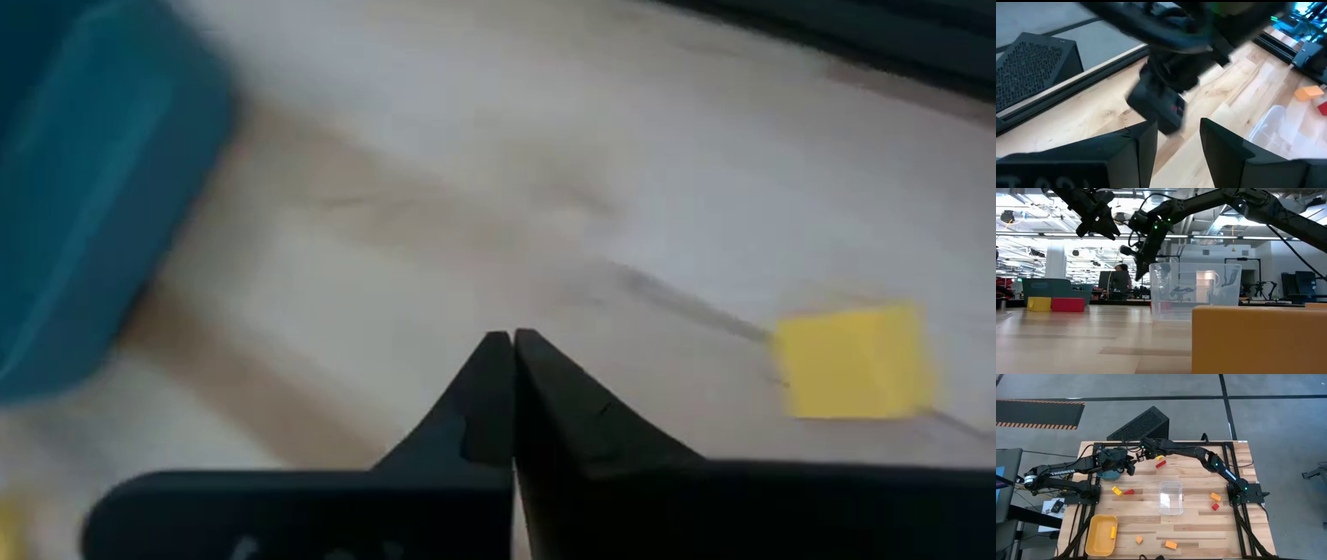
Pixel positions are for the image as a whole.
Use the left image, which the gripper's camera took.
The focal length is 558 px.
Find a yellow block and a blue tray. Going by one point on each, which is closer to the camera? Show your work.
Yellow block: at (854, 361), depth ≈ 17.3 cm
Blue tray: at (36, 207), depth ≈ 28.3 cm
Compare the depths: 17.3 < 28.3
Closer to the camera: yellow block
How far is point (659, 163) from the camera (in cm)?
20.4
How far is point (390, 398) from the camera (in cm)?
21.8
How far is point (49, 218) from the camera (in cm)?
28.0
